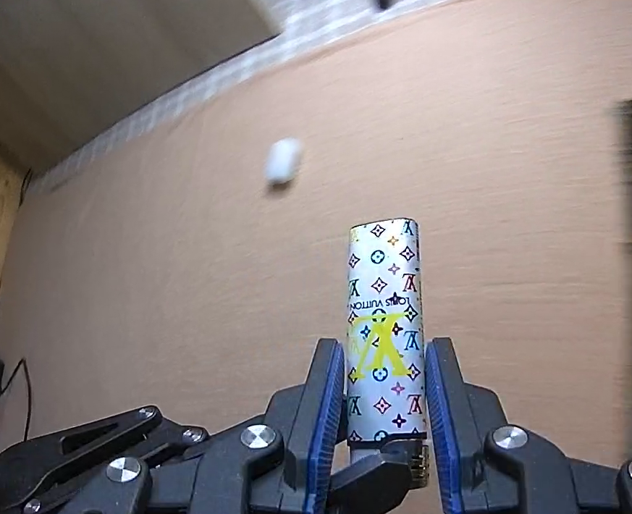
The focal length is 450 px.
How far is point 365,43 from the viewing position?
318mm

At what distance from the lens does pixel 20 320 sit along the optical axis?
0.54 m

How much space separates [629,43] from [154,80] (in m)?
0.47

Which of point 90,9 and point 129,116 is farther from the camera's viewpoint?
point 129,116

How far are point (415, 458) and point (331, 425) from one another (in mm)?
39

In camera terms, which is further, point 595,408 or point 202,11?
point 202,11

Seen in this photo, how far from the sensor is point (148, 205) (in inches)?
16.08

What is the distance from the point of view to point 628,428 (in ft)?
0.49

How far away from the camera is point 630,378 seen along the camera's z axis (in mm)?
154

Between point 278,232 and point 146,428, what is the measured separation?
0.611 ft

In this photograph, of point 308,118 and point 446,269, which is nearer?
point 446,269

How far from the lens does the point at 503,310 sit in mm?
200

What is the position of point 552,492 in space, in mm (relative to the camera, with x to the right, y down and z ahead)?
(37, 40, 59)

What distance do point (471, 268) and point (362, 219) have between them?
7.5 centimetres

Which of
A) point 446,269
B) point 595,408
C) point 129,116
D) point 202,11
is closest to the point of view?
point 595,408

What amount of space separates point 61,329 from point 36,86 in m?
0.33

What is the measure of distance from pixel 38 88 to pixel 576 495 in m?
0.67

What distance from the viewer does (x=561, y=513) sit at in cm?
5.4

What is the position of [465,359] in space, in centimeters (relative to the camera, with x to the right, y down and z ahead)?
(7.1, 5.0, 20.3)

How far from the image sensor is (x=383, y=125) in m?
0.28

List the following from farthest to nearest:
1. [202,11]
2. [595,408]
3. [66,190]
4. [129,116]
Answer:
1. [66,190]
2. [129,116]
3. [202,11]
4. [595,408]

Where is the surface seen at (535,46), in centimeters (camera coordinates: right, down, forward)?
(13.5, -13.3, 23.4)

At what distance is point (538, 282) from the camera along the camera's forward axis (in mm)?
194
